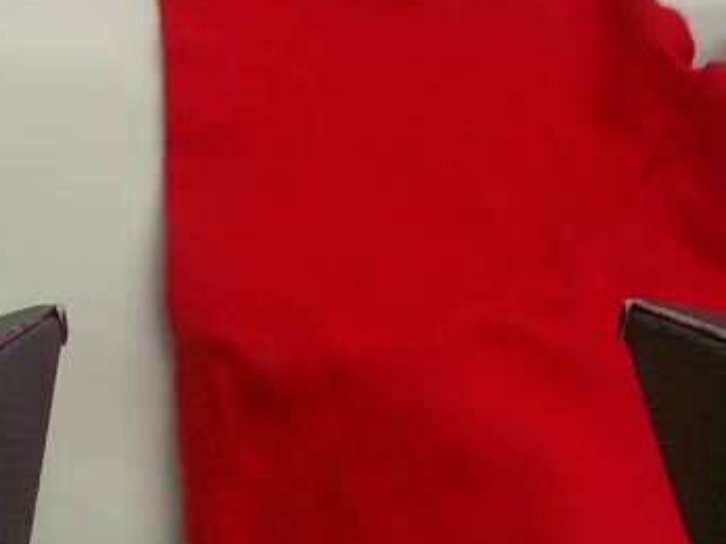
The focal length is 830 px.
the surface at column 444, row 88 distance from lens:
0.18 meters
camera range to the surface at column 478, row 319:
0.15 meters
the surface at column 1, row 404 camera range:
0.07 meters
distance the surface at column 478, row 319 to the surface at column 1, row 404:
0.09 meters
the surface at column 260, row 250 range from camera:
0.14 meters
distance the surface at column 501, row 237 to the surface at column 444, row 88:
0.04 meters
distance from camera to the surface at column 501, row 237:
0.16 meters
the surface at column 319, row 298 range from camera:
0.14 meters
